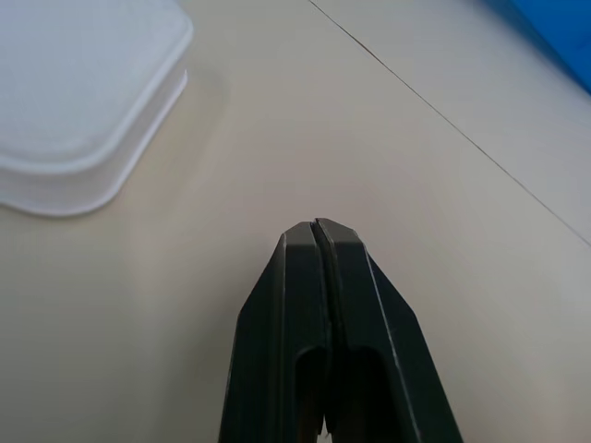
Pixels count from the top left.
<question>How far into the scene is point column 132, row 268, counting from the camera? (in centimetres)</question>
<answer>9.4</answer>
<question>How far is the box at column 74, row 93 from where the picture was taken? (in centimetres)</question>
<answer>9.1</answer>
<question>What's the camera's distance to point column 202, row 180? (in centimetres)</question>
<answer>11.5</answer>
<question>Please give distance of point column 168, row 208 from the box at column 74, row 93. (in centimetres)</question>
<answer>3.7</answer>
